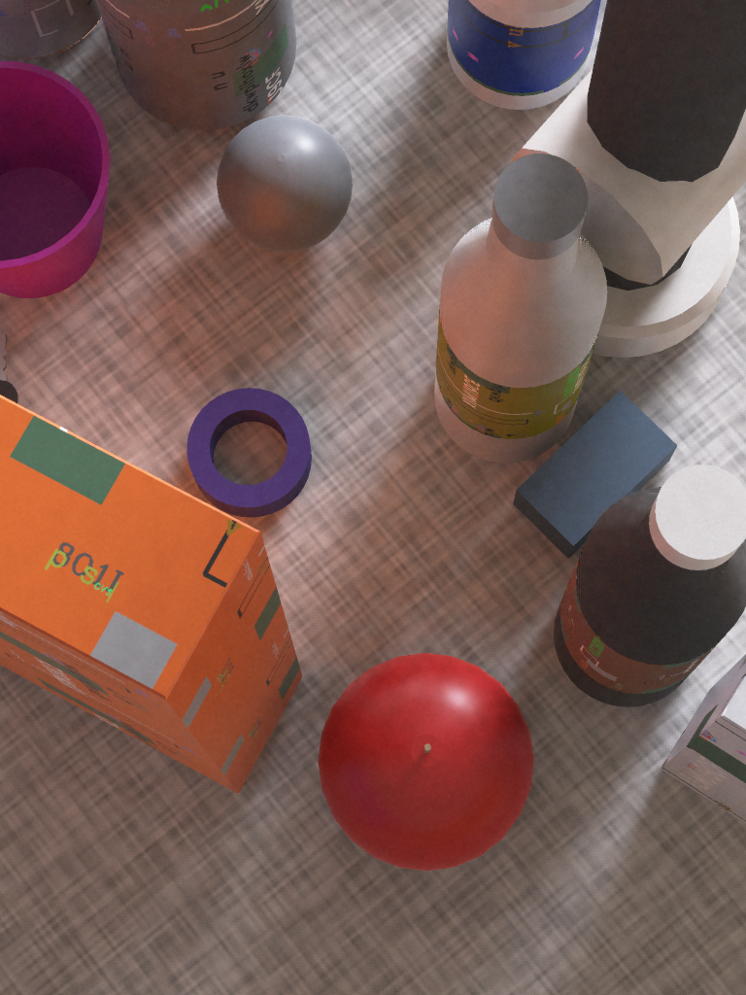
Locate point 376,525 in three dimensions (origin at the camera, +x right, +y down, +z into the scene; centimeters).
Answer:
(0.1, 1.2, 90.5)

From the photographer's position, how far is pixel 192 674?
62.5 centimetres

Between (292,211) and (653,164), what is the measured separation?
0.182m

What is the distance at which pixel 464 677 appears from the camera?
0.825 meters

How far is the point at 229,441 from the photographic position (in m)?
0.913

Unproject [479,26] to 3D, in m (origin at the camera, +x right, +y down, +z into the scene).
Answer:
(0.043, -0.191, 0.881)

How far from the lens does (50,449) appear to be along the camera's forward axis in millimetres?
619

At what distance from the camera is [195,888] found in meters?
0.872

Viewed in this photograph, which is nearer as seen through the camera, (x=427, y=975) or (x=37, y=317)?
(x=427, y=975)

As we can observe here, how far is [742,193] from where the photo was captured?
93.6 cm

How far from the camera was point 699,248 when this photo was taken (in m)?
0.894

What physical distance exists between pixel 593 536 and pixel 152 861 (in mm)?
243

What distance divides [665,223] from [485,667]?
21.1 cm

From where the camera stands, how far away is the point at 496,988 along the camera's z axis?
2.827 ft

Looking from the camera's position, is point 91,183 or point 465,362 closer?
point 465,362

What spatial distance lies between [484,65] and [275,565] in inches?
8.95

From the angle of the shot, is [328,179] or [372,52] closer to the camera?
[328,179]
